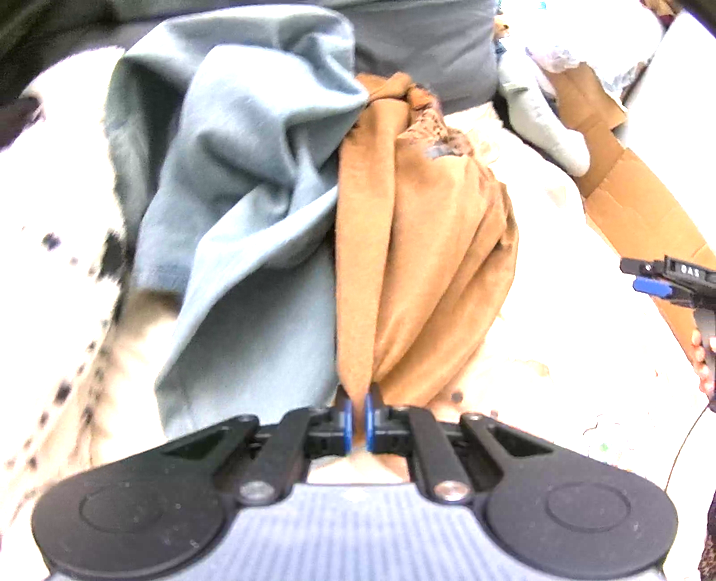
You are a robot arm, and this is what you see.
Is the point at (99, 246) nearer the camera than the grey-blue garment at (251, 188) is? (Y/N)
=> Y
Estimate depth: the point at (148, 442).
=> The point at (148, 442) sits about 16.5 cm away.
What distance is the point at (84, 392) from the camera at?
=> Roughly 15.1 cm from the viewpoint.
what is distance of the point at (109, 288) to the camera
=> That's 15.4 cm.
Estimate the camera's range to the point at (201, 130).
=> Roughly 17.3 cm from the viewpoint.
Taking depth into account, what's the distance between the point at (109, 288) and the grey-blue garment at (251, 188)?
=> 11.6 cm
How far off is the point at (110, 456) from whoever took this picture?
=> It's 15.0 cm away.
